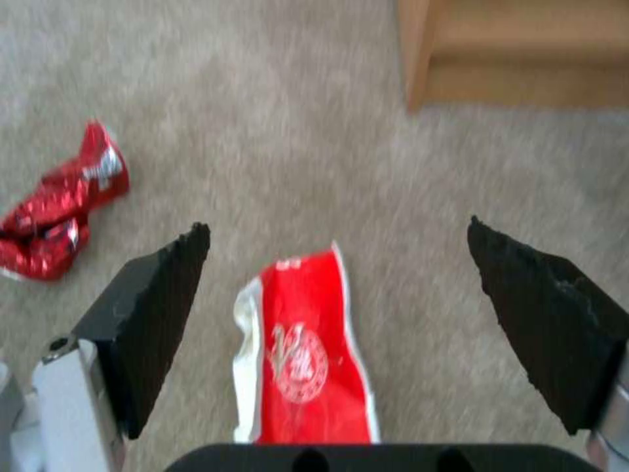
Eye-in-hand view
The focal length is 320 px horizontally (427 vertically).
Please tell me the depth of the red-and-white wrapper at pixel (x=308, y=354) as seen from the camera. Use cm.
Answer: 23.3
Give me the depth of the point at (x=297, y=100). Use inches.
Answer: 15.2
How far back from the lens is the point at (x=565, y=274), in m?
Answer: 0.087
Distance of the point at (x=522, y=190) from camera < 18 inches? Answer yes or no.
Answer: Yes.
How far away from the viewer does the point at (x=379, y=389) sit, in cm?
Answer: 25.0
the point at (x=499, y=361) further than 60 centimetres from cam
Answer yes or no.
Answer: No.
